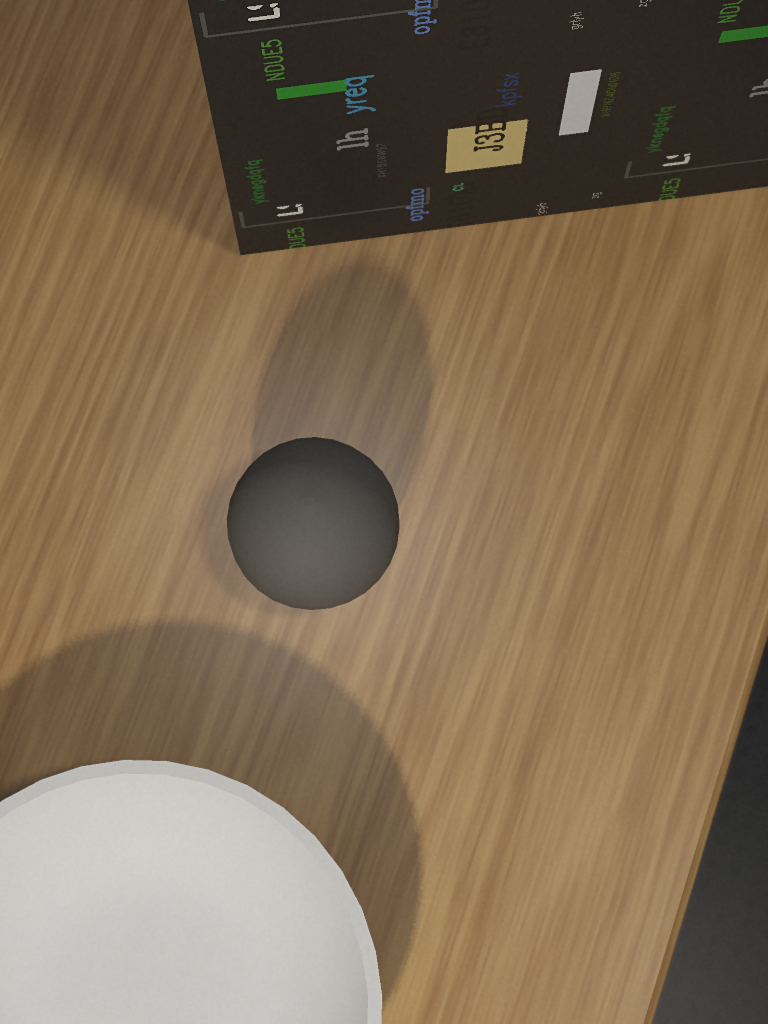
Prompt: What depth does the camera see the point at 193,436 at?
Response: 46.5 cm

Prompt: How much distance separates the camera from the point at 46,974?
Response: 42.9 cm

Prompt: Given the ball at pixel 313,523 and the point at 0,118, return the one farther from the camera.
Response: the point at 0,118

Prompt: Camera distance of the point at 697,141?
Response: 44.7 cm

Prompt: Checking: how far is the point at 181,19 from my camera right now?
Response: 49.3 cm

